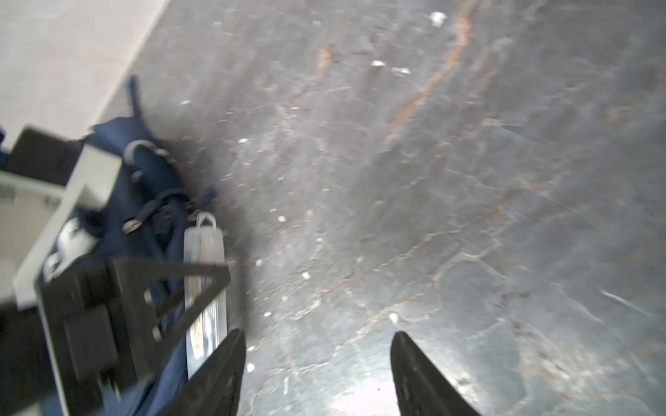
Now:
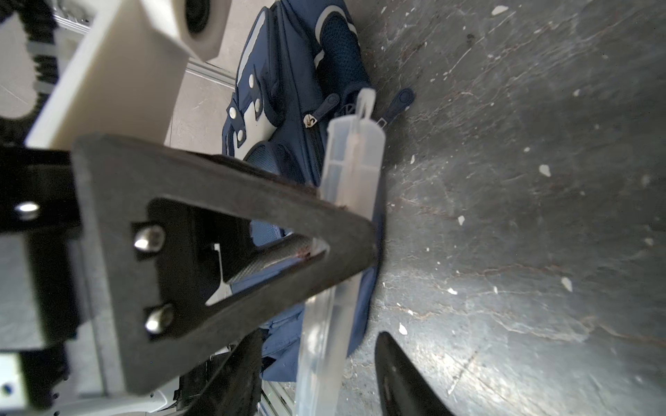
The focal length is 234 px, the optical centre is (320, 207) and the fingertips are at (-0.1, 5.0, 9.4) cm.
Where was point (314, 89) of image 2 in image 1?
[134, 199]
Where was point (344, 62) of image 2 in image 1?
[156, 176]
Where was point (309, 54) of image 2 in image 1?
[126, 173]
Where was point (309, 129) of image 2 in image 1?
[134, 232]
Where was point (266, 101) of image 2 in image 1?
[84, 221]
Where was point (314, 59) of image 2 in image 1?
[131, 176]
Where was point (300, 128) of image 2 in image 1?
[123, 234]
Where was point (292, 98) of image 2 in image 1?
[114, 210]
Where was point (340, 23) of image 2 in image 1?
[147, 151]
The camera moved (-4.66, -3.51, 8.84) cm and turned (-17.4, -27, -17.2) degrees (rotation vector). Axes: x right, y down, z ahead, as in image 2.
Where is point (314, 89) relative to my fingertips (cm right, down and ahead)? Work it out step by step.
Match in image 1: (134, 199)
Lens distortion: small
With the camera's turn undone = (134, 199) rotated by (17.4, 27, 17.2) degrees = (283, 100)
Disparity in x = 283 - 314 = -31 px
Pixels from centre = 283 - 320 = -37 px
Depth = (focal length × move right - pixels from centre × move ahead) / disparity = (234 × (-4.66) - (-37) × 8.84) / (-31) = (-1090.44 - (-327.08)) / (-31) = -763.36 / (-31) = 24.6 cm
Right of the camera ≈ -0.6 cm
Down from the camera ≈ -11.6 cm
From the fingertips = (right, down, depth) - fingertips = (-0.6, -11.6, 24.6) - (-0.1, 5.0, 9.4) = (-0.5, -16.6, 15.2) cm
Between the fingers? no
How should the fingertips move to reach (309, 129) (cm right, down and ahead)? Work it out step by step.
Match in image 1: (134, 232)
Lens distortion: small
With the camera's turn undone = (134, 232) rotated by (17.4, 27, 17.2) degrees = (278, 130)
Disparity in x = 278 - 309 = -31 px
Pixels from centre = 278 - 320 = -42 px
Depth = (focal length × move right - pixels from centre × move ahead) / disparity = (234 × (-4.66) - (-42) × 8.84) / (-31) = (-1090.44 - (-371.28)) / (-31) = -719.16 / (-31) = 23.2 cm
Right of the camera ≈ -1.0 cm
Down from the camera ≈ -7.3 cm
From the fingertips = (right, down, depth) - fingertips = (-1.0, -7.3, 23.2) - (-0.1, 5.0, 9.4) = (-0.9, -12.3, 13.8) cm
Between the fingers? no
